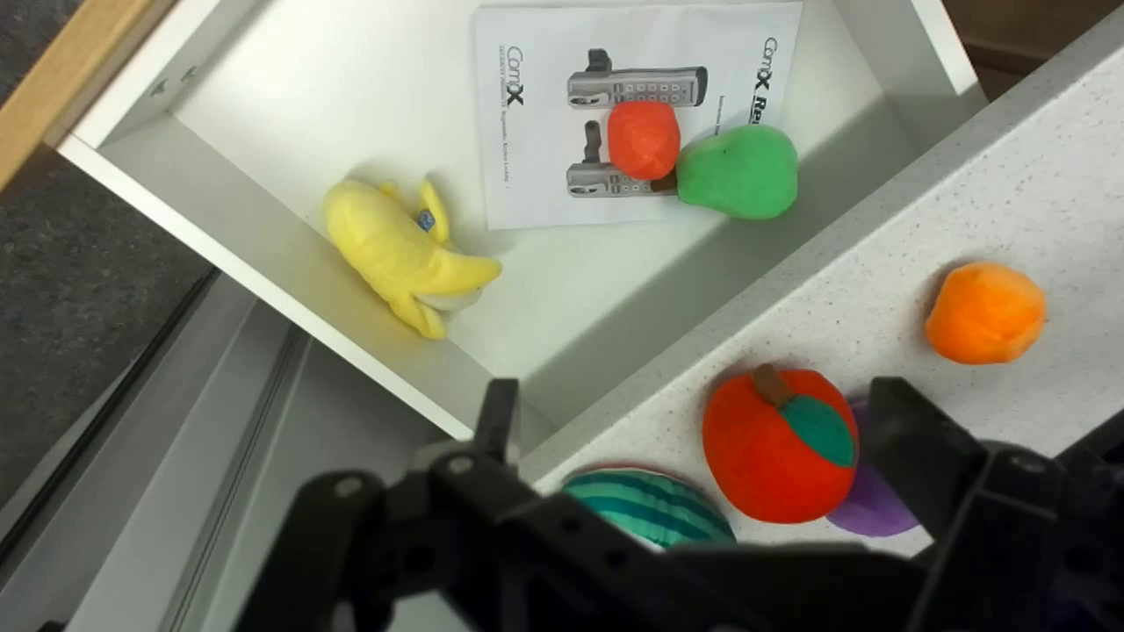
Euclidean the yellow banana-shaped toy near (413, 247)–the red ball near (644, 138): 6.6 in
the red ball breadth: 1.9 in
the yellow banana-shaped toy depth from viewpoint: 16.8 in
